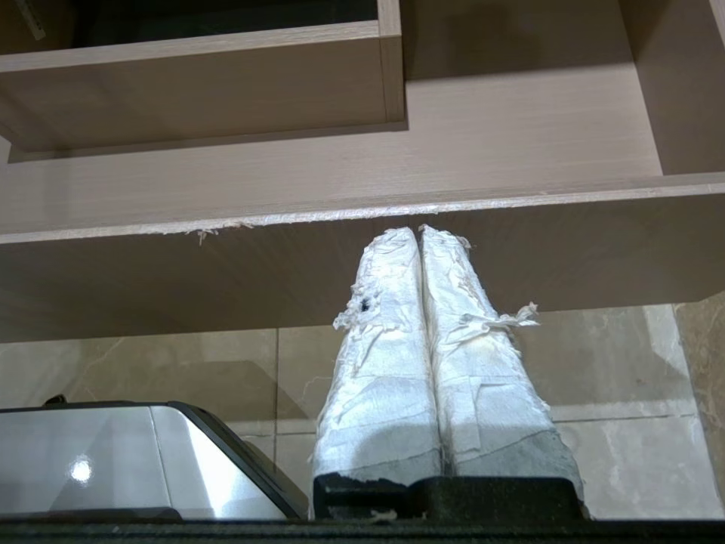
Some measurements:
### depth from camera for pixel (673, 239)
0.294 meters

### How far from pixel (698, 383) is pixel (277, 140)?
0.589 meters

### Give an estimate of the distance between pixel (358, 137) and pixel (673, 239).
0.296 meters

### Pixel (159, 58) is it farther from camera than pixel (277, 140)? Write 1 for yes and 0 for no.
0

### What's the distance from my viewpoint to pixel (698, 383)?
0.598 meters

### How far into the scene is pixel (121, 437), counting from the camera?
0.441 meters

### Give me the depth of pixel (31, 103).
0.445 meters

